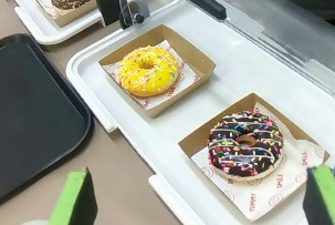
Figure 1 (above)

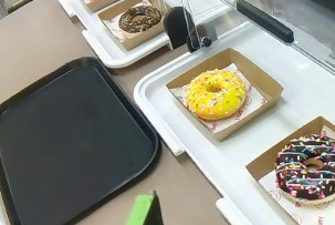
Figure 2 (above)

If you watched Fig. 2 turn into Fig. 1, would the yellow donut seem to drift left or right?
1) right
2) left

2

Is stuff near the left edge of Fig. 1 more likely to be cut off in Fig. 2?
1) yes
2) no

2

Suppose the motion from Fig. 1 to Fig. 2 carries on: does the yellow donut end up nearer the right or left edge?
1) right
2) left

1

